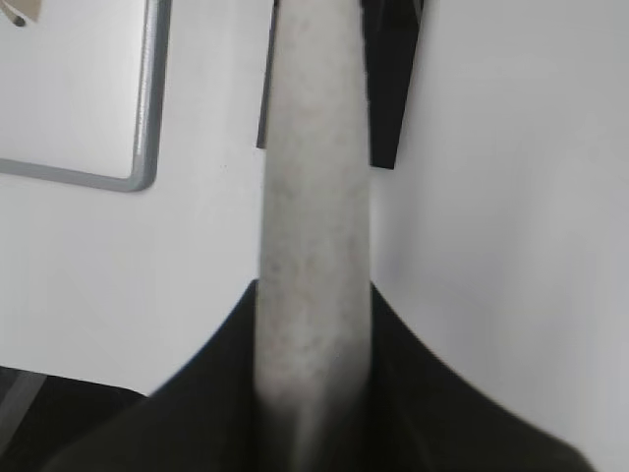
Point (282, 378) and the pale handle at (314, 197): distance in cm? No need to be exact.
Answer: 3 centimetres
Which one is more distant from the lens: the pale handle at (314, 197) or point (62, 65)?
Answer: point (62, 65)
Which one is closer to the lens, point (83, 243) or point (282, 378), in this image?
Answer: point (282, 378)
what depth is point (113, 140) at
(Unit: cm) No need to be exact.
Answer: 26 centimetres
